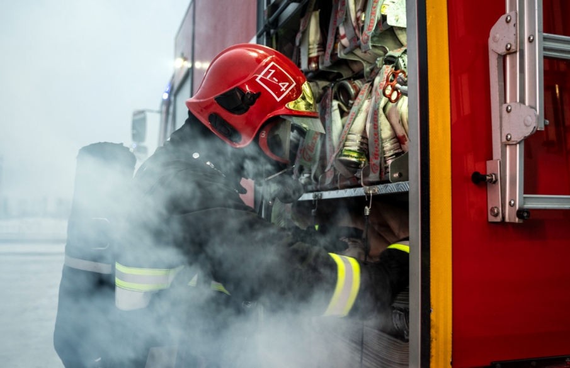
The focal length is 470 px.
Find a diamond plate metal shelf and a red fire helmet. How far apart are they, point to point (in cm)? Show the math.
Diamond plate metal shelf: pixel (359, 191), depth ≈ 125.5 cm
Red fire helmet: pixel (252, 95), depth ≈ 117.9 cm
Difference across the image ≈ 37.4 cm
Depth difference = 125.5 - 117.9 = 7.6 cm
Distance = sqrt(difference across the image^2 + depth difference^2) = sqrt(37.4^2 + 7.6^2) = 38.2 cm
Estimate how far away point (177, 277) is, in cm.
100.9
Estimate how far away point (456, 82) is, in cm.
81.0
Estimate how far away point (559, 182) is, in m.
0.863
